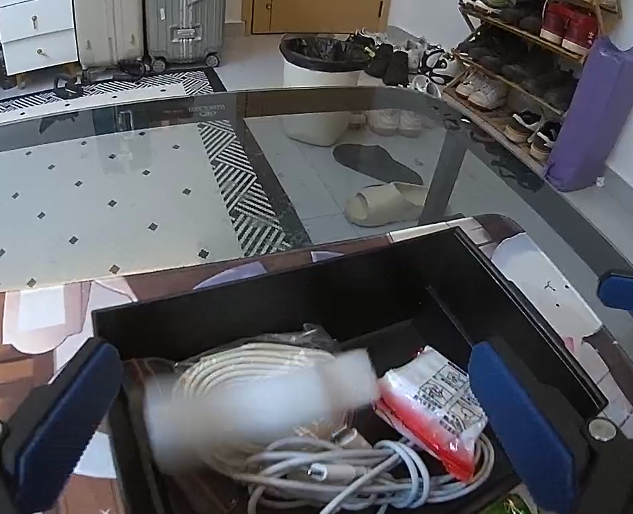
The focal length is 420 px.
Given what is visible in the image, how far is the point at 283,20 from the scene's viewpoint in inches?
82.72

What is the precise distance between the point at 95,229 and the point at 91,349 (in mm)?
229

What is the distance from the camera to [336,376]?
0.16 m

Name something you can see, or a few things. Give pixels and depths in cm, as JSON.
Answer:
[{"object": "blurred white obj", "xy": [258, 400], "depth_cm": 14.0}]

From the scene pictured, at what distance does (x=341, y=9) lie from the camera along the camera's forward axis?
2171mm

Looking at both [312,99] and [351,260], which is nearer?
[351,260]

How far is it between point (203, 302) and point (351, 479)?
0.09 m

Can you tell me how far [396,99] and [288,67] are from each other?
66.4 cm

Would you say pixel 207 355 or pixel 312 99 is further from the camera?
pixel 312 99

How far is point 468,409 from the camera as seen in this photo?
6.58 inches

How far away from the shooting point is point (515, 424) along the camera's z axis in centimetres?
8.4

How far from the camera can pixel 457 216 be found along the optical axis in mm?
356

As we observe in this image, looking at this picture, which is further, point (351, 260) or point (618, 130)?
point (618, 130)

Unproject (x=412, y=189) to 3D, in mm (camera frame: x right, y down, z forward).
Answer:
(90, -63, 382)

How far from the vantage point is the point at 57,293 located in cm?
22.6

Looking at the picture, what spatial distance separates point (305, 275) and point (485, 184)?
0.30 metres

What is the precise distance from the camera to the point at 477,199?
14.89 inches

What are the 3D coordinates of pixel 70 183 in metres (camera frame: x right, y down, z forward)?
(-0.224, -0.063, 0.328)
